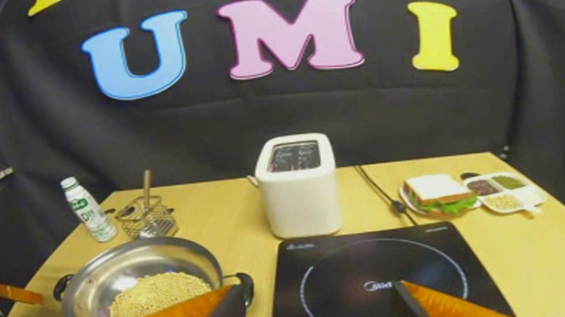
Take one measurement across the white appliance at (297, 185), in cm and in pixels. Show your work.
Physical size ≈ 11.2 cm
Edge pixels: (261, 190), (337, 181)
Size in pixels = √((337 - 261)² + (190 - 181)²) = 77 px
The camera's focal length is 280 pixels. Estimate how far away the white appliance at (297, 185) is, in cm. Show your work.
Depth = focal length × physical size / size in pixels = 280 × 11.2 / 77 = 40.7 cm
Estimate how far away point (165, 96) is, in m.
0.690
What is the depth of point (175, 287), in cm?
36.5
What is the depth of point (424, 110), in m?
0.806
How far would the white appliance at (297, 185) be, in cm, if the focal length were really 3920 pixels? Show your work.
Depth = focal length × physical size / size in pixels = 3920 × 11.2 / 77 = 570.2 cm
